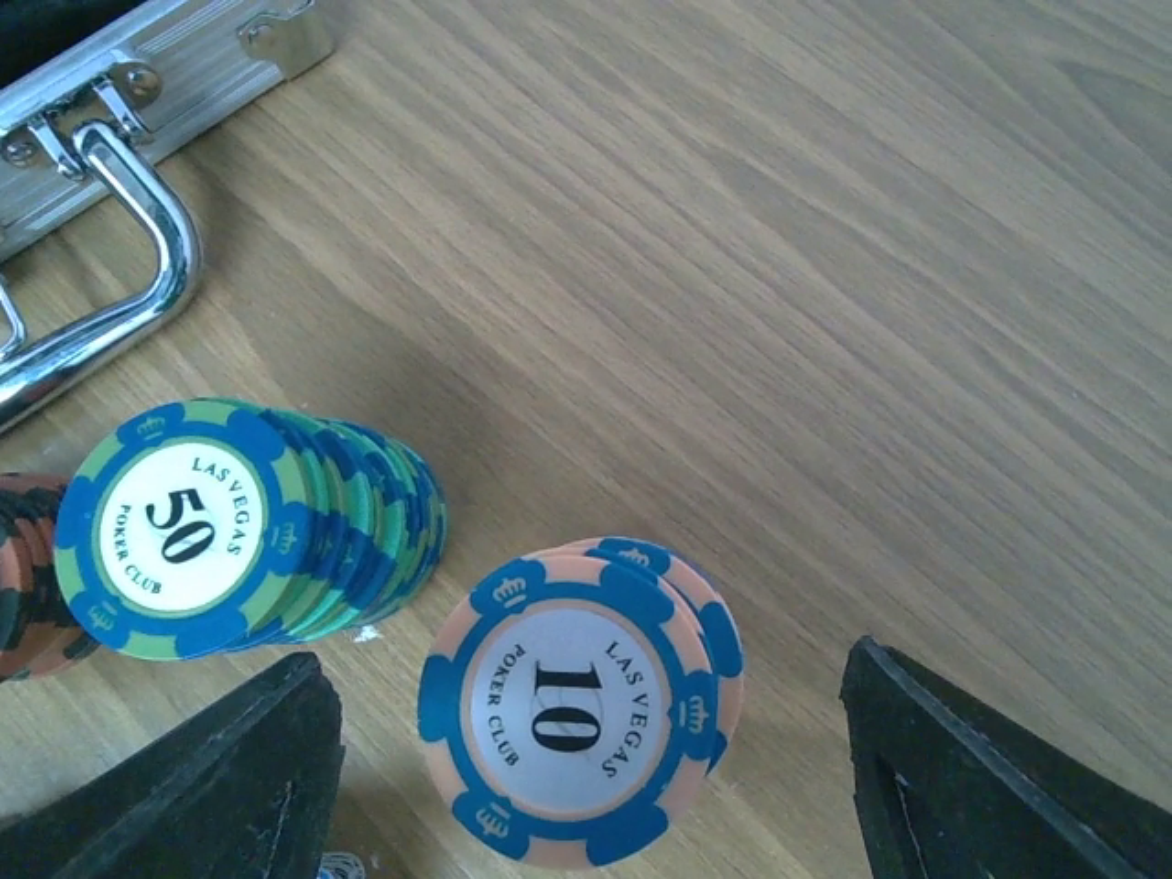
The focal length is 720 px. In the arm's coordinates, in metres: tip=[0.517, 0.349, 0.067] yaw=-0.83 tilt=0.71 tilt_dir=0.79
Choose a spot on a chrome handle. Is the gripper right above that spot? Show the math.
Chrome handle: pixel (39, 370)
Where the gripper would land: (592, 688)
Offset right in the picture: about -0.121 m
Offset up in the picture: about 0.062 m
Picture right, in the arm's axes = (cos(yaw), sin(yaw)) = (cos(-0.83), sin(-0.83)) = (0.675, -0.738)
Picture up, in the arm's axes = (-sin(yaw), cos(yaw)) = (0.738, 0.675)
Move = offset right * picture right + offset up * picture up = -0.121 * (0.675, -0.738) + 0.062 * (0.738, 0.675) = (-0.036, 0.131) m
New position = tip + move = (0.517, 0.349) + (-0.036, 0.131) = (0.481, 0.480) m
Distance to move = sqrt((-0.036)^2 + 0.131^2) = 0.136 m
Lined up (within 0.02 m)? 0.136 >= 0.02, so no
